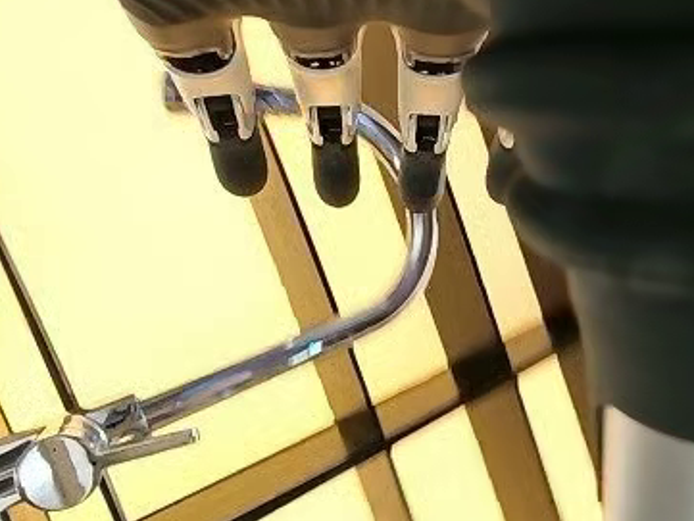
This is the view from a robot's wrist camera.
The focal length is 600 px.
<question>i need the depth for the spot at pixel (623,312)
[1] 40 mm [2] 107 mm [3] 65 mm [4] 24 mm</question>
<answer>3</answer>
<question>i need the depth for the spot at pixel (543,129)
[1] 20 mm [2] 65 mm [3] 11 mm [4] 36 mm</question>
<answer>2</answer>
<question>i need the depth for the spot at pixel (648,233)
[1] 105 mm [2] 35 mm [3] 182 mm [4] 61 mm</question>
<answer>4</answer>
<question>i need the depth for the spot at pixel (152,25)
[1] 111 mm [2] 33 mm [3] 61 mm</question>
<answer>1</answer>
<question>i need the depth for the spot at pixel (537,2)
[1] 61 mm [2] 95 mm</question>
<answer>1</answer>
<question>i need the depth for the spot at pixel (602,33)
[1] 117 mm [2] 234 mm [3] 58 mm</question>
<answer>3</answer>
